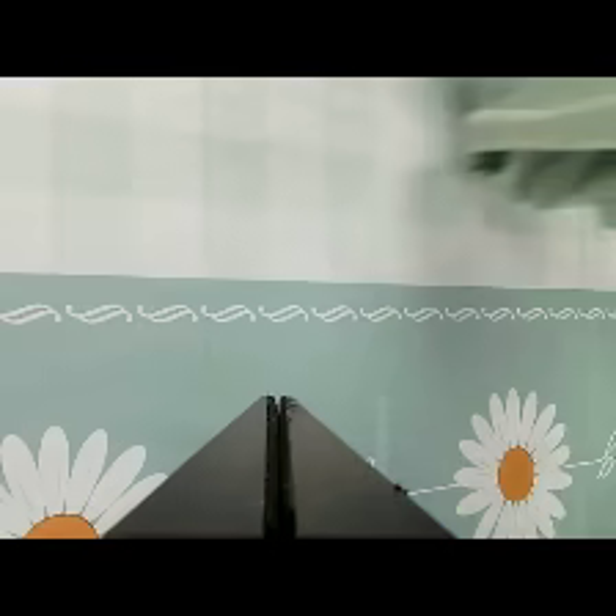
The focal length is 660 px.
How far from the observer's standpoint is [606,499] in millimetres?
515

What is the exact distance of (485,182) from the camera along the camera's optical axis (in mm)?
455

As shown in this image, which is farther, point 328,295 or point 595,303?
point 595,303

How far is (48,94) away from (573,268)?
387mm

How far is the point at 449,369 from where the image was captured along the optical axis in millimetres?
435

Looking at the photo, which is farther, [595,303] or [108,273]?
[595,303]

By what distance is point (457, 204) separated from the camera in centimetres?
44.1

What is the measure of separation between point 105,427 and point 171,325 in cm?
6.0

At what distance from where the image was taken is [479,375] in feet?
1.47

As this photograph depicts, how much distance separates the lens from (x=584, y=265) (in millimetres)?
508

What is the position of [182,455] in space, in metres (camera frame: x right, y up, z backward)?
(-0.053, -0.070, -0.339)

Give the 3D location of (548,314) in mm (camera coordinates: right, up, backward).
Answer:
(192, 3, -486)

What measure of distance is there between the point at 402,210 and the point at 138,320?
184 millimetres

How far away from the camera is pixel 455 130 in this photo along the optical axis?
0.44m

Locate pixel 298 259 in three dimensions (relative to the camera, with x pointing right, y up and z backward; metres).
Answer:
(0.006, 0.034, -0.377)

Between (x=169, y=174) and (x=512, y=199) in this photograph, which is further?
(x=512, y=199)

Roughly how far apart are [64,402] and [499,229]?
0.31 m

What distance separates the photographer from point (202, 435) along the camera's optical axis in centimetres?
34.4

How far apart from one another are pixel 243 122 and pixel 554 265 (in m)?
0.27

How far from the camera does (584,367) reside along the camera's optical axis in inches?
19.94

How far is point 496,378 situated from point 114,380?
266mm
